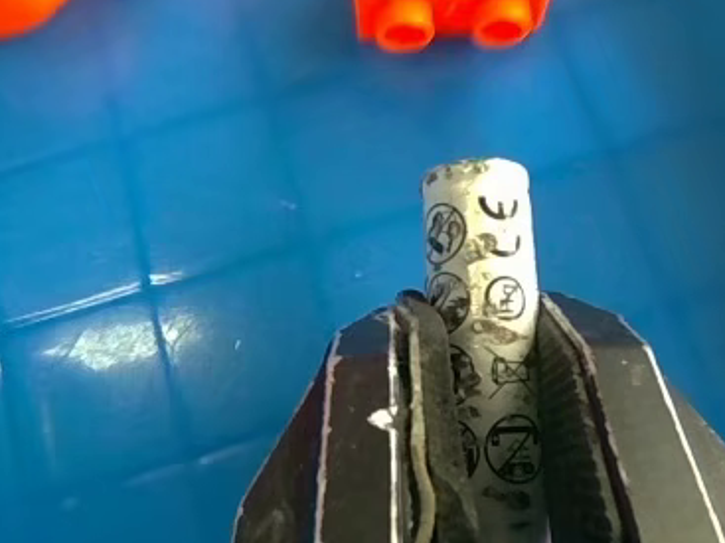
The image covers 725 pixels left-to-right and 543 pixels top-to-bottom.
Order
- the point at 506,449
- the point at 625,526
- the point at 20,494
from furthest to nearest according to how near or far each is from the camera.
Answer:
the point at 20,494
the point at 506,449
the point at 625,526

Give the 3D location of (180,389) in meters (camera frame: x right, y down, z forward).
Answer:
(-0.027, 0.018, 0.119)

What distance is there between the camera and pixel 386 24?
0.397 feet

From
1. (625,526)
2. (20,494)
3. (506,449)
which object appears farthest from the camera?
(20,494)

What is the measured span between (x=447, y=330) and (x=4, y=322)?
0.07m

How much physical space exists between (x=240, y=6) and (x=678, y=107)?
76 mm

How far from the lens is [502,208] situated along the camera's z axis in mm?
93

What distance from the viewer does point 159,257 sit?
12.5 cm

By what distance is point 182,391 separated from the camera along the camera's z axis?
0.392 feet

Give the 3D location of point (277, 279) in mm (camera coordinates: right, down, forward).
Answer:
(-13, 1, 122)

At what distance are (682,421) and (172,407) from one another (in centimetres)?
7.6

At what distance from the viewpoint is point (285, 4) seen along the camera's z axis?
0.13 metres

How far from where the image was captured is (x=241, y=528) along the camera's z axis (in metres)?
0.06

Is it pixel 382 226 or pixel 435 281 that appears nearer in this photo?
pixel 435 281

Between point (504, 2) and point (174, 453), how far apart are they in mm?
84

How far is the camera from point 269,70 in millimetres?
131

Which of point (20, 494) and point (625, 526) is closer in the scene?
point (625, 526)

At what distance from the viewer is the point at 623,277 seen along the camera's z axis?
11.9 centimetres

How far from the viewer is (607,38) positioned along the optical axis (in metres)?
0.13

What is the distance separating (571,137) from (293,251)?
48 mm

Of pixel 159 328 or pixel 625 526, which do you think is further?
pixel 159 328

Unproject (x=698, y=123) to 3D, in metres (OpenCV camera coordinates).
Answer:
(0.055, -0.024, 0.124)

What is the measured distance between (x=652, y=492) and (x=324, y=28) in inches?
3.78
